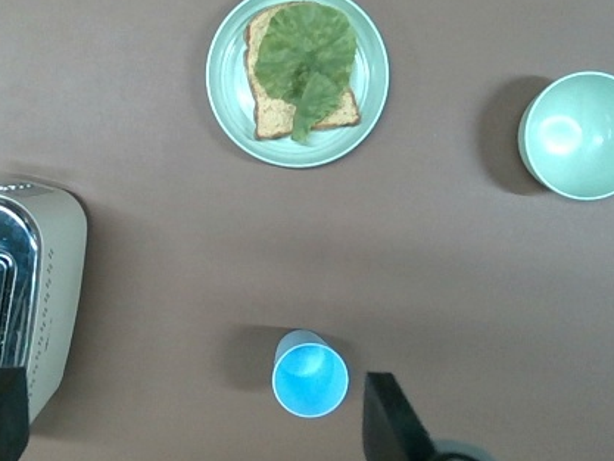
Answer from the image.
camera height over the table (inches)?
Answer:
25.6 in.
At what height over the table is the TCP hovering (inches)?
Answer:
19.3 in.
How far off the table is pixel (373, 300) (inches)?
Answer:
0.0 in.
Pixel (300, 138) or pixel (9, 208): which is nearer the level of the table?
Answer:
Pixel (300, 138).
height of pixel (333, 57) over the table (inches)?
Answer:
1.1 in.
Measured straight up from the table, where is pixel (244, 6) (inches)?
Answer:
0.8 in.
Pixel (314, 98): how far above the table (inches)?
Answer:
1.4 in.
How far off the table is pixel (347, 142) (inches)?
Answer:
0.6 in.
